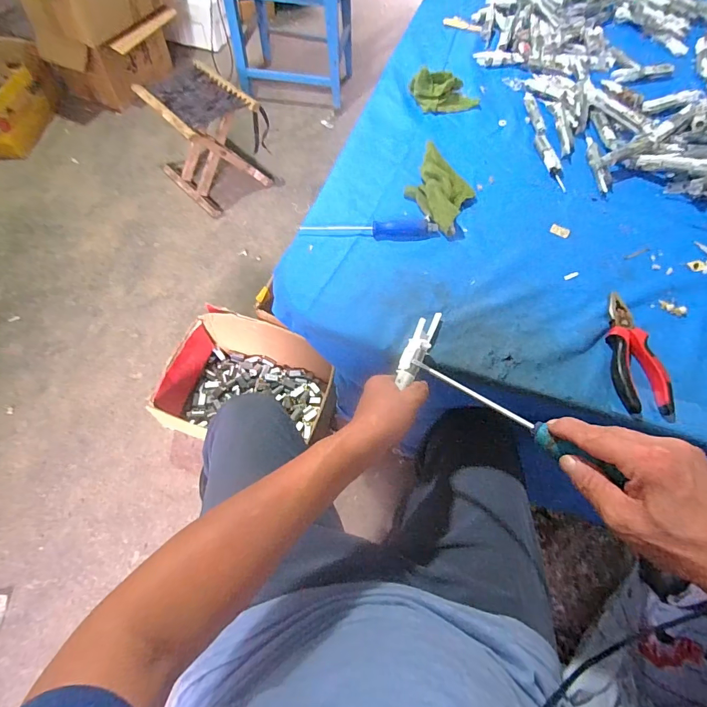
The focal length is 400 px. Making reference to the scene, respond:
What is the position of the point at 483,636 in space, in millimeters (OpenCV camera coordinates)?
(125, 272, 386)

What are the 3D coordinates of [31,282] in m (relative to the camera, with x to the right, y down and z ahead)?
(-1.003, -0.221, 1.251)

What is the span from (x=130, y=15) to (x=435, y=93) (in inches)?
59.89

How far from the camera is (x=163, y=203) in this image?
1.409 m

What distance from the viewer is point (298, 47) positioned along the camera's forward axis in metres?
1.968

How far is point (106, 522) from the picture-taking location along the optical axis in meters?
0.945

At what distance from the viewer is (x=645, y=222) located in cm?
58.3

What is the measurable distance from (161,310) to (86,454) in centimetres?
45.1

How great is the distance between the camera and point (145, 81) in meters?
1.743

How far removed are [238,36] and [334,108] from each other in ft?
1.440

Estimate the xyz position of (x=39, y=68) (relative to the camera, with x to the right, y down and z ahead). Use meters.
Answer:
(-1.217, -1.103, 1.555)

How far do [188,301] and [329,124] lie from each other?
3.373 ft

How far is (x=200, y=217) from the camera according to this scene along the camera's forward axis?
1.402 m

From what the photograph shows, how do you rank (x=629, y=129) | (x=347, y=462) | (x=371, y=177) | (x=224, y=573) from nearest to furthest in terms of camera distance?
(x=224, y=573)
(x=347, y=462)
(x=371, y=177)
(x=629, y=129)

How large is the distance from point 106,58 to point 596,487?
2047mm

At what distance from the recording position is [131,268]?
1305 millimetres

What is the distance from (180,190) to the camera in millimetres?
1444

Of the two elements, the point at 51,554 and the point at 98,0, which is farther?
the point at 98,0

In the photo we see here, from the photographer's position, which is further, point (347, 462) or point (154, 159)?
point (154, 159)

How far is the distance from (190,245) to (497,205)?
1079 millimetres

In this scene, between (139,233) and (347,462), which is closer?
(347,462)

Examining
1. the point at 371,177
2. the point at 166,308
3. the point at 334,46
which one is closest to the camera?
the point at 371,177

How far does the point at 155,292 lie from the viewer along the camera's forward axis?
1256 mm
